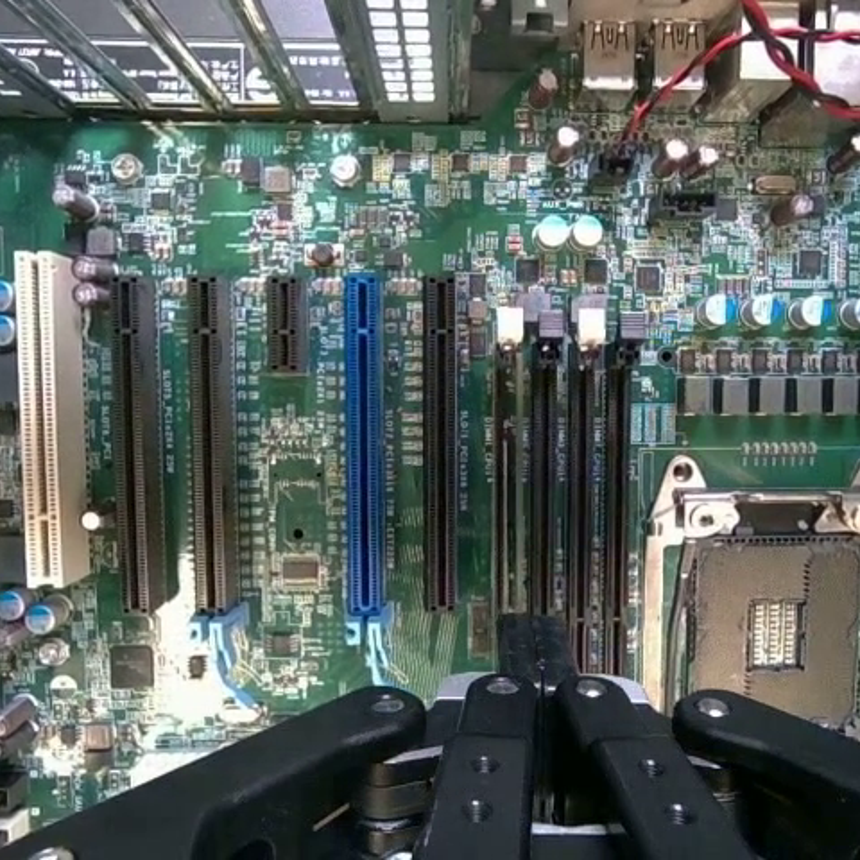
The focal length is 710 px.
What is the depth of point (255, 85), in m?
0.192
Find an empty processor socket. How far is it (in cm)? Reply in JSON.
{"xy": [780, 629], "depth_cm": 20.4}
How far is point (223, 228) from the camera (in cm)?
19.3
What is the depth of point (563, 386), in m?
0.196
